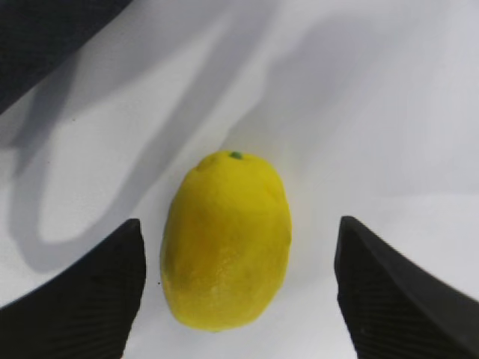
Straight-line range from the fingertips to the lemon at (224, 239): 1 centimetre.
